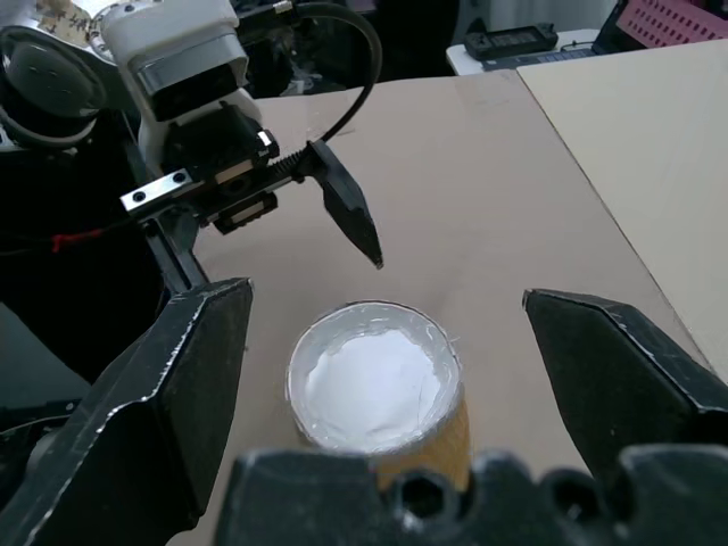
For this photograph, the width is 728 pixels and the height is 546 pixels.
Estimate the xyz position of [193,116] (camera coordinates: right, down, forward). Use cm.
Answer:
(-7.4, -7.0, 20.4)

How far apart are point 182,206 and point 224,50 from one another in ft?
0.253

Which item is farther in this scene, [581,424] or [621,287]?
[621,287]

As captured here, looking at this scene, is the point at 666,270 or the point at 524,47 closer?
the point at 666,270

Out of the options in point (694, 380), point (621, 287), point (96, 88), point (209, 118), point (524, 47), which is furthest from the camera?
point (524, 47)

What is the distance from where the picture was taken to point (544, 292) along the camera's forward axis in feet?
0.307

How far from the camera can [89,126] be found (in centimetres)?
33.0

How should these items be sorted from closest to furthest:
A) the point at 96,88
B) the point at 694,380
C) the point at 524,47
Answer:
the point at 694,380 < the point at 96,88 < the point at 524,47

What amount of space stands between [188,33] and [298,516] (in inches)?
6.74

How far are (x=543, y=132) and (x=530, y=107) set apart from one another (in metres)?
0.059

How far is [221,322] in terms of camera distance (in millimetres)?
80

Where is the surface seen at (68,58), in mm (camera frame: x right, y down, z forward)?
(-171, -126, 264)

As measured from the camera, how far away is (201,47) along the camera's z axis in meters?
0.167

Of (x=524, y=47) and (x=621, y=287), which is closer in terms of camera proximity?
(x=621, y=287)

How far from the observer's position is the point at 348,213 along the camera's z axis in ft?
0.764

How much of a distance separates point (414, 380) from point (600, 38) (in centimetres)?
109.8

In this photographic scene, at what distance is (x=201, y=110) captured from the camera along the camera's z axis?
0.668 feet

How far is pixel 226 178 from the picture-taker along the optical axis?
20.9 centimetres

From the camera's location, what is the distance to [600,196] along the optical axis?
1.430 ft

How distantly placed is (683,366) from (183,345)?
2.83 inches

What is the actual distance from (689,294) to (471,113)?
333mm

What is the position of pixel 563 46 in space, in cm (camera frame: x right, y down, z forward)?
(50.8, -55.4, 109.6)

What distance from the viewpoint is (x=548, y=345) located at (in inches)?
3.65
